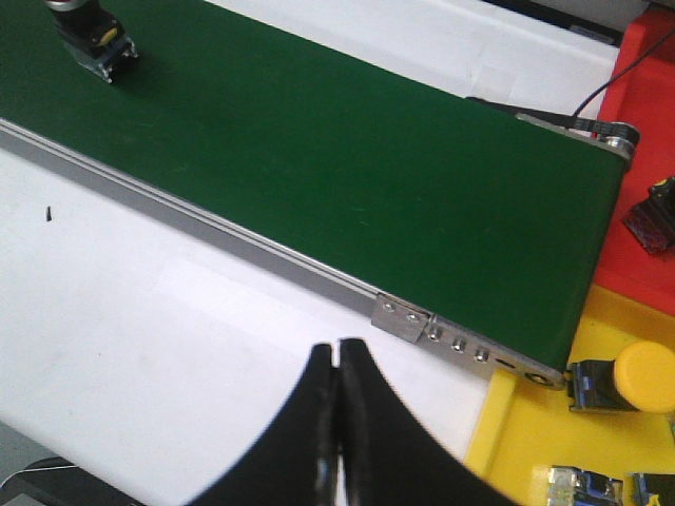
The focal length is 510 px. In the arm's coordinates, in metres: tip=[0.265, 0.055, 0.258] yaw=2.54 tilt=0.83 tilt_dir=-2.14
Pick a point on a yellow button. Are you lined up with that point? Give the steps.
Yellow button: at (645, 364)
Spot straight below the gripper: (357, 451)
Gap right in the picture ≈ 0.155 m
Gap up in the picture ≈ 0.037 m
Picture right, in the arm's axes = (cos(yaw), sin(yaw)) = (cos(2.54), sin(2.54)) = (-0.824, 0.566)
Picture up, in the arm's axes = (-sin(yaw), cos(yaw)) = (-0.566, -0.824)
Move = gap right * picture right + gap up * picture up = 0.155 * (-0.824, 0.566) + 0.037 * (-0.566, -0.824) = (-0.149, 0.057) m
Target = tip + move = (0.265, 0.055) + (-0.149, 0.057) = (0.116, 0.112) m
Length of the move = sqrt((-0.149)^2 + 0.057^2) = 0.160 m
Lined up (within 0.02 m)? 0.160 >= 0.02, so no
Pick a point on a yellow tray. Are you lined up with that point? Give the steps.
Yellow tray: at (528, 432)
Spot straight below the gripper: (357, 451)
Gap right in the picture ≈ 0.110 m
Gap up in the picture ≈ 0.014 m
Picture right, in the arm's axes = (cos(yaw), sin(yaw)) = (cos(2.54), sin(2.54)) = (-0.824, 0.566)
Picture up, in the arm's axes = (-sin(yaw), cos(yaw)) = (-0.566, -0.824)
Move = gap right * picture right + gap up * picture up = 0.110 * (-0.824, 0.566) + 0.014 * (-0.566, -0.824) = (-0.099, 0.051) m
Target = tip + move = (0.265, 0.055) + (-0.099, 0.051) = (0.166, 0.106) m
Length of the move = sqrt((-0.099)^2 + 0.051^2) = 0.111 m
Lined up (within 0.02 m)? 0.111 >= 0.02, so no
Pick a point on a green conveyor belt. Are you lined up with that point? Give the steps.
Green conveyor belt: at (467, 210)
Spot straight below the gripper: (357, 451)
Gap right in the picture ≈ 0.075 m
Gap up in the picture ≈ 0.135 m
Picture right, in the arm's axes = (cos(yaw), sin(yaw)) = (cos(2.54), sin(2.54)) = (-0.824, 0.566)
Picture up, in the arm's axes = (-sin(yaw), cos(yaw)) = (-0.566, -0.824)
Move = gap right * picture right + gap up * picture up = 0.075 * (-0.824, 0.566) + 0.135 * (-0.566, -0.824) = (-0.138, -0.069) m
Target = tip + move = (0.265, 0.055) + (-0.138, -0.069) = (0.127, -0.014) m
Length of the move = sqrt((-0.138)^2 + (-0.069)^2) = 0.154 m
Lined up (within 0.02 m)? 0.154 >= 0.02, so no
